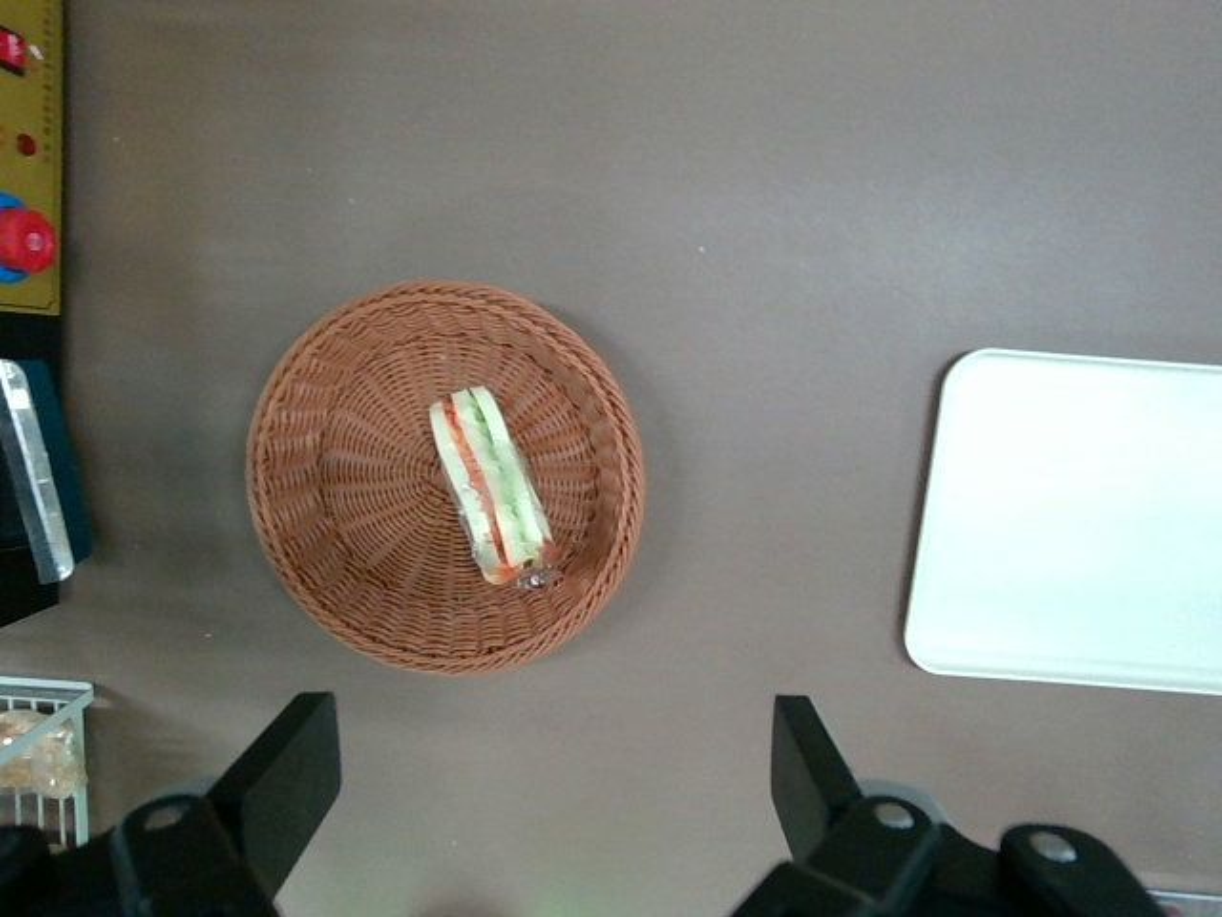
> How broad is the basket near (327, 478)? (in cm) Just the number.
29.0
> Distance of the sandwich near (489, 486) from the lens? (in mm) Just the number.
498
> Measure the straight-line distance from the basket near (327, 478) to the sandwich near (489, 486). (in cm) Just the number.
16.4
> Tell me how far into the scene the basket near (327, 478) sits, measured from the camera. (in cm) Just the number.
58.0
